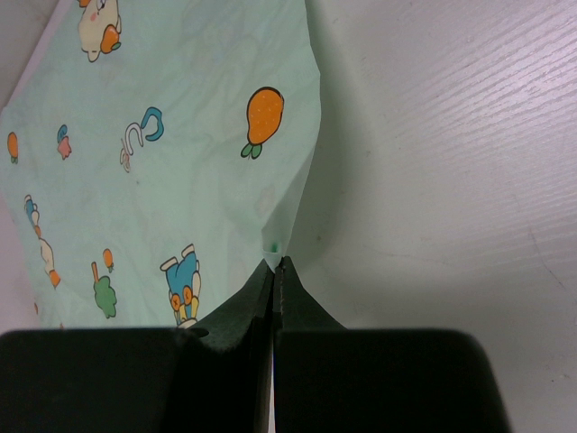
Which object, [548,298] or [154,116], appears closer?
[548,298]

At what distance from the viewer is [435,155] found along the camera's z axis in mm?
163

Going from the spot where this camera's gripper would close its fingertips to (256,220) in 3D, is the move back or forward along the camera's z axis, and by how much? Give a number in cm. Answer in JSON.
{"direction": "forward", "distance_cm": 6.0}

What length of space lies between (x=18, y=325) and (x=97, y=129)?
1.532ft

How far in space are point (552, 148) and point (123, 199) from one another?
30.6cm

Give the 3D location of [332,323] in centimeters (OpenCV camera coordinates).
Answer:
(1.0, 2.4, 8.2)

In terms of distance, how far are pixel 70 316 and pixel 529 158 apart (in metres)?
0.480

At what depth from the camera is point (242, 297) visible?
100mm

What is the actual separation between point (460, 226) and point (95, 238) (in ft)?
1.105

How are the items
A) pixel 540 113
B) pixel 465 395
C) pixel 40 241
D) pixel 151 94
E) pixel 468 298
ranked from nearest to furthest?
pixel 465 395
pixel 540 113
pixel 468 298
pixel 151 94
pixel 40 241

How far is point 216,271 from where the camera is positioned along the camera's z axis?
240mm

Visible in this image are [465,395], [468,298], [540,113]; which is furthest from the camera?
[468,298]

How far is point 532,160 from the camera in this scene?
141 millimetres

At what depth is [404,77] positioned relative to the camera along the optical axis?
6.56 inches

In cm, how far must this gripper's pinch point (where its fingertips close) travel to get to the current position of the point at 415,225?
7.1

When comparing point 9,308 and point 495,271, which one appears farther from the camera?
point 9,308

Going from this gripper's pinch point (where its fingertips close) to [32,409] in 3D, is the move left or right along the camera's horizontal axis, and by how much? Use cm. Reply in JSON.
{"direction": "left", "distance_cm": 1.6}

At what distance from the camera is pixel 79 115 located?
34.7 centimetres

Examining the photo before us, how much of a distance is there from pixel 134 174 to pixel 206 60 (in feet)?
0.393

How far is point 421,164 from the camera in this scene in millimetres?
167

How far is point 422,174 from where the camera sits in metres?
0.167

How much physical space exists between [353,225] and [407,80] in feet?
0.248

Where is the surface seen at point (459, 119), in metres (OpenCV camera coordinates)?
(0.074, -0.044, 0.155)

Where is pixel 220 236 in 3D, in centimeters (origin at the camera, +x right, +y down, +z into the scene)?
(-4.6, 1.2, 23.5)

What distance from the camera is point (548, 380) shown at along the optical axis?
0.147 m

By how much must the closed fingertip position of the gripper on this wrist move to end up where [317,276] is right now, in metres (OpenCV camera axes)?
(0.021, 0.014, 0.060)
